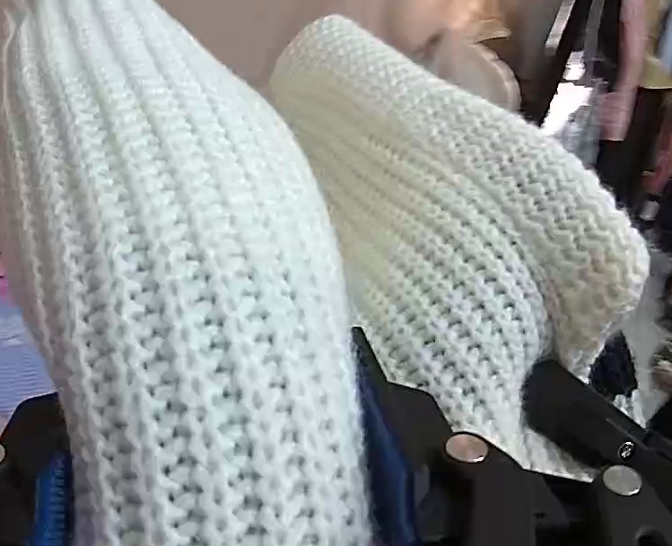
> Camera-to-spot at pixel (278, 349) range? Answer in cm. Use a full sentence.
In camera coordinates, the spot at pixel (278, 349) has a depth of 9.6 cm.
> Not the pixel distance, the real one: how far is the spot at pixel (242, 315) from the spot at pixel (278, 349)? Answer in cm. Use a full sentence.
The distance separating the spot at pixel (242, 315) and the spot at pixel (278, 349) is roughly 0.9 cm.
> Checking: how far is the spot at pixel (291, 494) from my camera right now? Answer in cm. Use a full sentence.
The spot at pixel (291, 494) is at a depth of 8.8 cm.
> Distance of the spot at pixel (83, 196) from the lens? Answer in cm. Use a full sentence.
Seen from the camera, the spot at pixel (83, 196) lies at a depth of 9.5 cm.
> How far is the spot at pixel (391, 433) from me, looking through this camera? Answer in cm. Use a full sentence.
Relative to the camera, the spot at pixel (391, 433) sits at a depth of 9.8 cm.
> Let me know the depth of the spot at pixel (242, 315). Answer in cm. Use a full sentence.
Looking through the camera, the spot at pixel (242, 315) is about 9.5 cm away.
